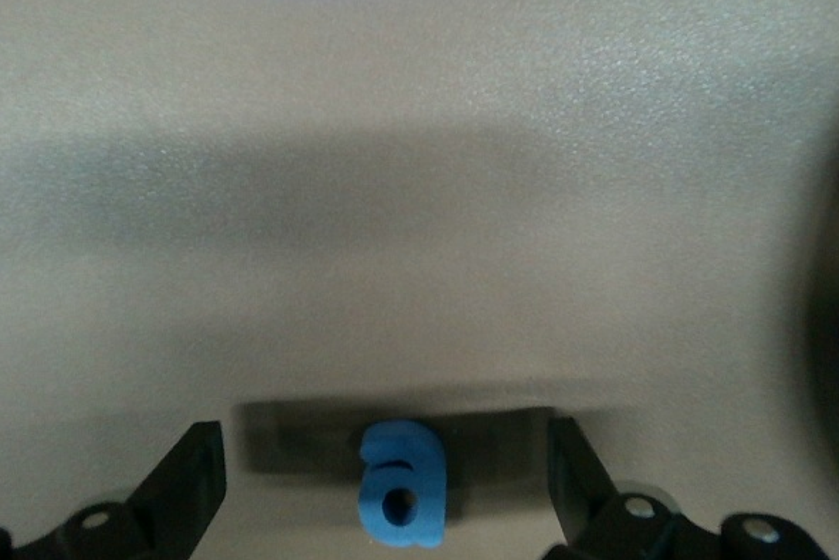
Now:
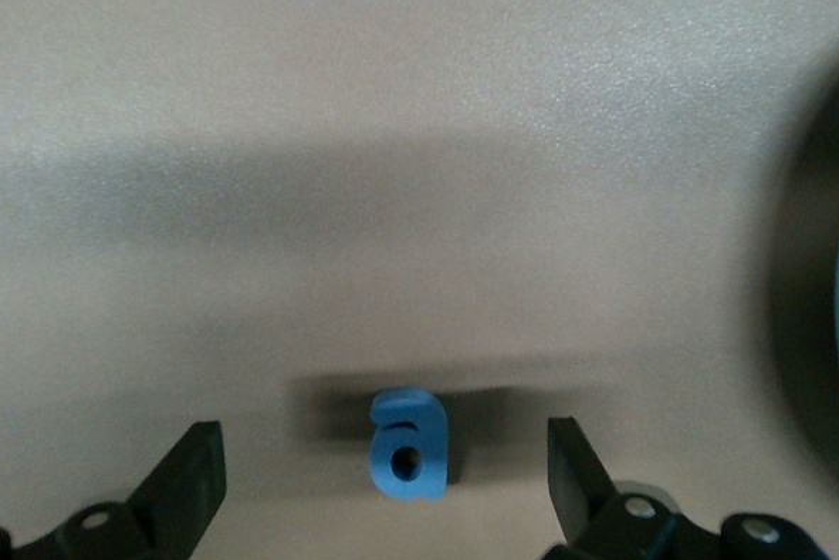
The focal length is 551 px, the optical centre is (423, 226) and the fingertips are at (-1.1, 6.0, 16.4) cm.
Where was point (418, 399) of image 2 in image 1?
[413, 435]
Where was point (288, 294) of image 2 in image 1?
[270, 315]
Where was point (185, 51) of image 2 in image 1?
[154, 41]
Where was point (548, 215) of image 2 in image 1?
[562, 231]
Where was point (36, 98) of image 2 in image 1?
out of view
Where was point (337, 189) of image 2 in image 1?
[325, 199]
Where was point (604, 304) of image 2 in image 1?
[622, 331]
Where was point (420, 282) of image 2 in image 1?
[418, 303]
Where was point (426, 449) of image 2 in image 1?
[422, 491]
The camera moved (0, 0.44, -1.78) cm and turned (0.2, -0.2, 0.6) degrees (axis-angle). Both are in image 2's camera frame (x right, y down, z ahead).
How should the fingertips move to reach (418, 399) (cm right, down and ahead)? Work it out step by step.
In image 1: (413, 435)
Lens distortion: small
With the camera's turn undone = (413, 435) rotated by (-0.2, 0.2, -0.6) degrees = (417, 437)
Shift in y = 437 − 399 = 38 px
Pixels from centre = 437 − 226 = 211 px
Depth = (focal length × move down − pixels from centre × move ahead) ÷ shift = (551 × 0.44 − 211 × (-1.78)) ÷ 38 = (242.44 − (-375.58)) ÷ 38 = 618.02 ÷ 38 = 16.3 cm
Right of the camera = (x − centre x) × depth ÷ focal length = (418 − 423) × 16.3 ÷ 551 = -0.1 cm
Down from the camera = (y − centre y) × depth ÷ focal length = (399 − 226) × 16.3 ÷ 551 = 5.1 cm
Offset = (right, down, depth) − fingertips = (-0.1, 5.1, 16.3) − (-1.1, 6.0, 16.4) = (1.0, -0.9, -0.1) cm
Between the fingers? yes
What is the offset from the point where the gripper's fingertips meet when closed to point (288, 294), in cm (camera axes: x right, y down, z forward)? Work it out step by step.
In image 1: (270, 315)
Lens distortion: small
With the camera's turn undone = (270, 315) rotated by (-0.2, 0.2, -0.6) degrees = (273, 318)
Shift in y = 318 − 294 = 24 px
Pixels from centre = 318 − 226 = 92 px
Depth = (focal length × move down − pixels from centre × move ahead) ÷ shift = (551 × 0.44 − 92 × (-1.78)) ÷ 24 = (242.44 − (-163.76)) ÷ 24 = 406.2 ÷ 24 = 16.9 cm
Right of the camera = (x − centre x) × depth ÷ focal length = (288 − 423) × 16.9 ÷ 551 = -4.1 cm
Down from the camera = (y − centre y) × depth ÷ focal length = (294 − 226) × 16.9 ÷ 551 = 2.1 cm
Offset = (right, down, depth) − fingertips = (-4.1, 2.1, 16.9) − (-1.1, 6.0, 16.4) = (-3.0, -3.9, 0.5) cm
Between the fingers? no
